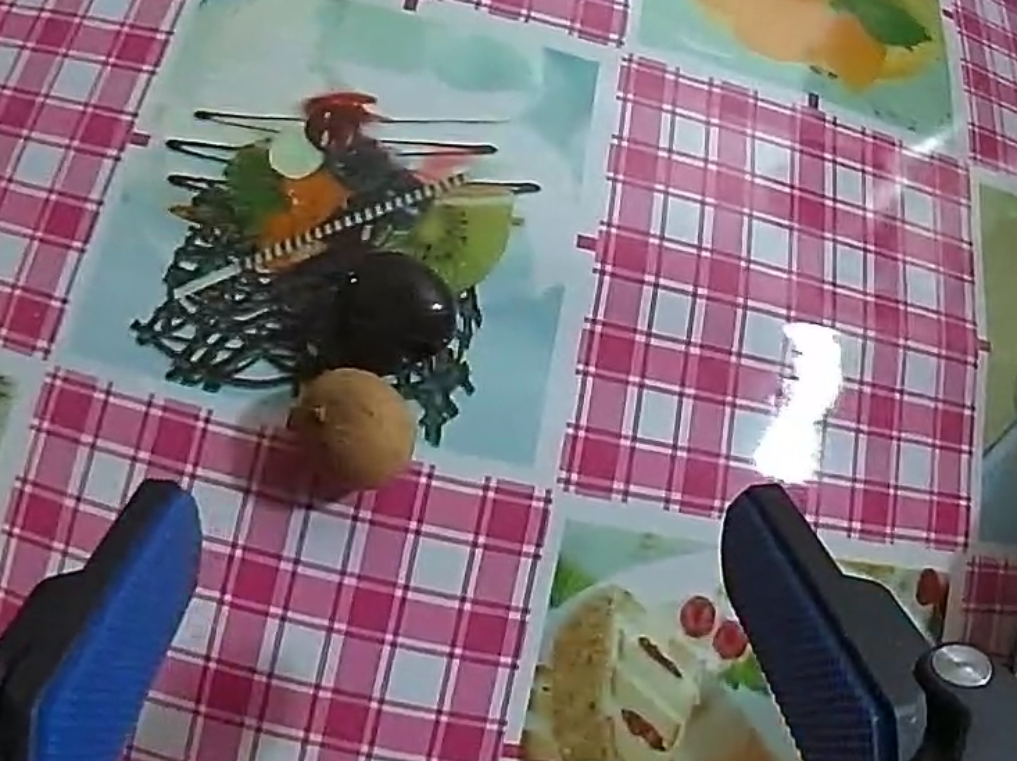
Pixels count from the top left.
[request] Can you estimate how wide the small brown kiwi at column 350, row 413 actually is?
[reply] About 21 millimetres.
[request] What distance separates the small brown kiwi at column 350, row 413 from the camera?
[reply] About 171 millimetres.
